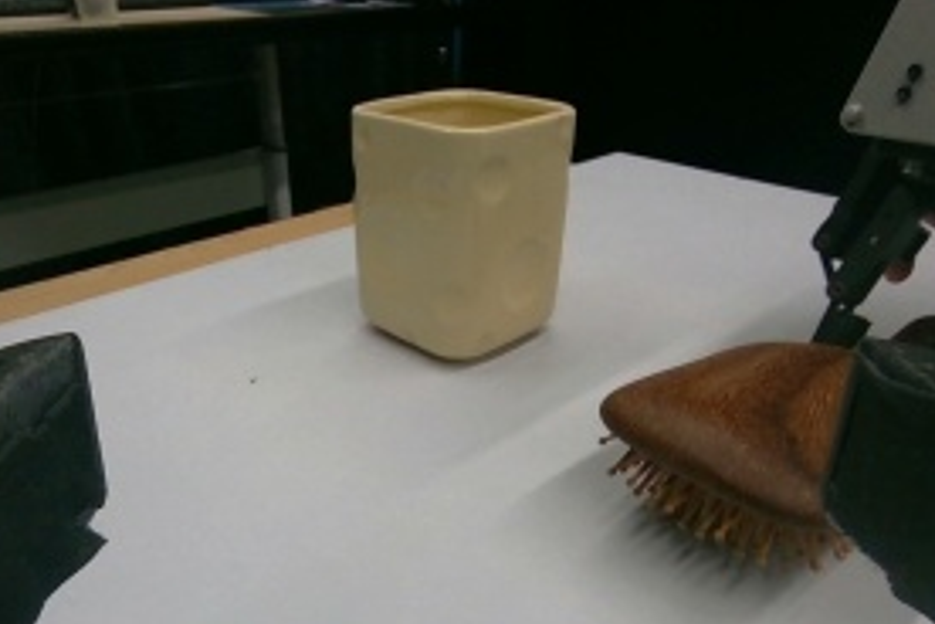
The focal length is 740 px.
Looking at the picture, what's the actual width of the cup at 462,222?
Around 0.097 m, I'd say.
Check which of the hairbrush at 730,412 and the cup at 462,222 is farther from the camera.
That would be the cup.
